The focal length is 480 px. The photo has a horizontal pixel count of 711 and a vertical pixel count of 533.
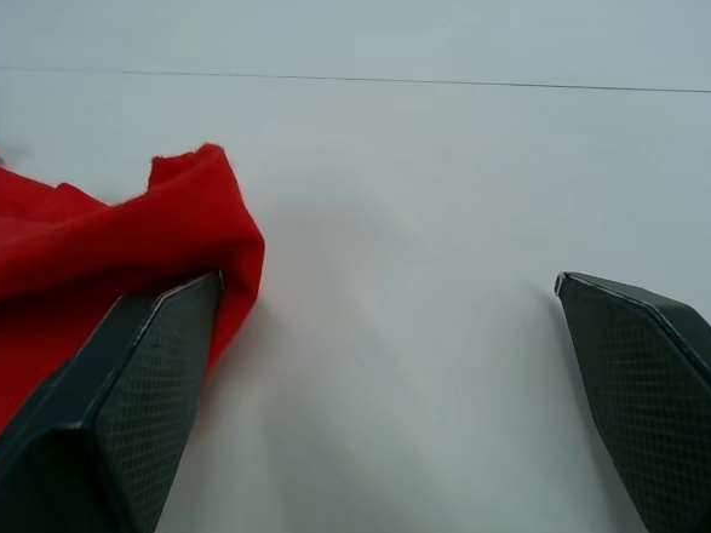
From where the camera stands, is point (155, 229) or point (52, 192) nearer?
point (155, 229)

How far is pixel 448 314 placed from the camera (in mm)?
100

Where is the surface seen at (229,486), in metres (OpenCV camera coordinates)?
(-0.023, 0.040, 0.086)

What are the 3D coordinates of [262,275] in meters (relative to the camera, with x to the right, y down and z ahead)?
(-0.022, 0.002, 0.112)

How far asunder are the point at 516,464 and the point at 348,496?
0.030 metres

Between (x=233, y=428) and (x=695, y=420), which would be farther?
(x=233, y=428)

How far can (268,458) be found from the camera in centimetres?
8.8

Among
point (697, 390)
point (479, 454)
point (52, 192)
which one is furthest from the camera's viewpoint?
point (52, 192)

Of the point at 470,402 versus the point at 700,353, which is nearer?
the point at 700,353

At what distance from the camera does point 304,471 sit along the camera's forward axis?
0.086 metres

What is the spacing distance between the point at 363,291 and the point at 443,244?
0.022 m

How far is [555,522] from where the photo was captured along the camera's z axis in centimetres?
7.6

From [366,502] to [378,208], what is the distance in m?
0.068

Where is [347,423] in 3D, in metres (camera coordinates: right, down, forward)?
(-0.002, 0.029, 0.089)

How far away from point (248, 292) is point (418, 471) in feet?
0.162

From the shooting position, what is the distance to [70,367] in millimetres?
59

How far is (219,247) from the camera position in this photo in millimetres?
88

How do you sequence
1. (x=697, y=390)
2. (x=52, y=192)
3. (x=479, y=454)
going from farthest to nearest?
(x=52, y=192) → (x=479, y=454) → (x=697, y=390)

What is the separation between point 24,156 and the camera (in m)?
0.182

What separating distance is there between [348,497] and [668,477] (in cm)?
4.9

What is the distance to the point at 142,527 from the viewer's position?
63 millimetres

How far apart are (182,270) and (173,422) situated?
2.8 cm

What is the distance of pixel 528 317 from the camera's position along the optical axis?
98 mm
